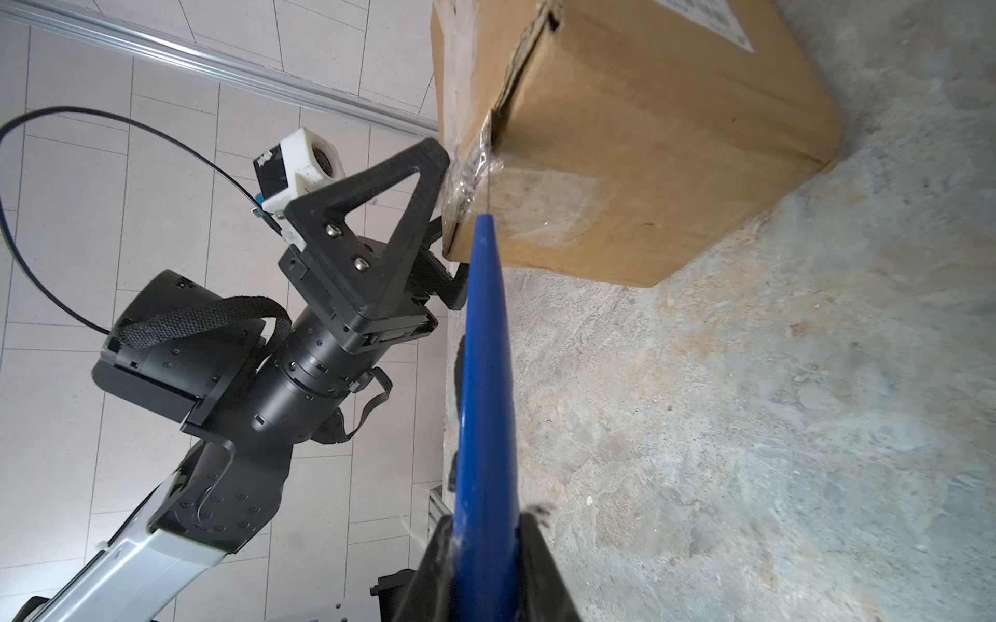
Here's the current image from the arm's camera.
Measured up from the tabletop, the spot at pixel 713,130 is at 88 mm.
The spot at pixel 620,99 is 135 mm above the tabletop.
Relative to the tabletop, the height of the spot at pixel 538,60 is 167 mm.
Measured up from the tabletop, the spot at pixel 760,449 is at 0 mm.
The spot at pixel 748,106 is 78 mm above the tabletop.
